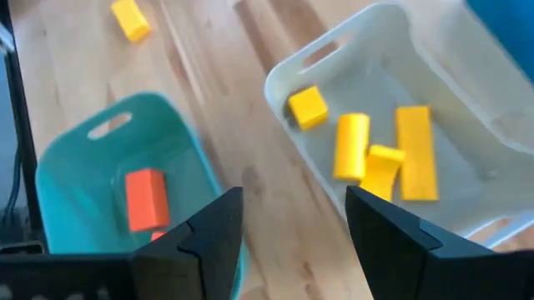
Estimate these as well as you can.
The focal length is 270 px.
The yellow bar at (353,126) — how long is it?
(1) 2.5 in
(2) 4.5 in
1
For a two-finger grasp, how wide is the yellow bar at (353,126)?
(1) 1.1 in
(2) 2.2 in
1
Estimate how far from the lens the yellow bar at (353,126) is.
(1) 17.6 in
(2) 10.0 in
2
